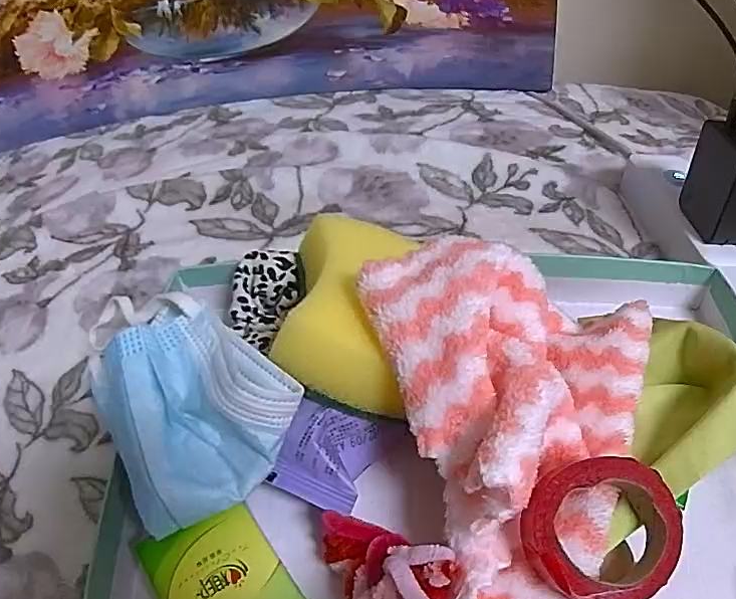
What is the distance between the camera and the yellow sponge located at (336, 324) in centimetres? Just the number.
23.1

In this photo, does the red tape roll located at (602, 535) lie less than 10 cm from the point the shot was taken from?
No

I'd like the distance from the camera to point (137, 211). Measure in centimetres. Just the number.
41.4

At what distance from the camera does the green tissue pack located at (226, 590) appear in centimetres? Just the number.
19.4

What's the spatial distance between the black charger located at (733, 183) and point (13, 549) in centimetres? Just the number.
40.6

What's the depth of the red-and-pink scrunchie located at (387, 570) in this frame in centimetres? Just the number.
18.6

